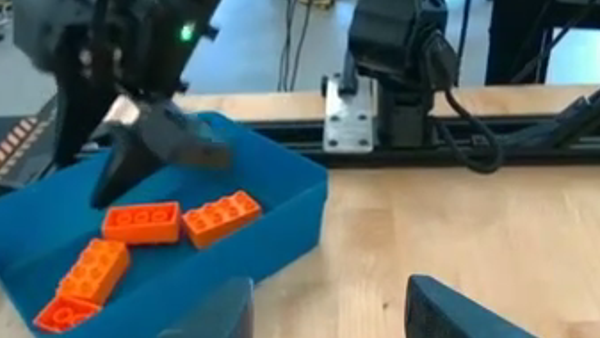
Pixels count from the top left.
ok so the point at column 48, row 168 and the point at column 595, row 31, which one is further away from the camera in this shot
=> the point at column 595, row 31
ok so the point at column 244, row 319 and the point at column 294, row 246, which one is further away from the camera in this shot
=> the point at column 294, row 246
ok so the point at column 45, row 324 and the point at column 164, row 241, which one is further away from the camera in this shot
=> the point at column 164, row 241
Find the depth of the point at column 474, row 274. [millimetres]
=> 457mm
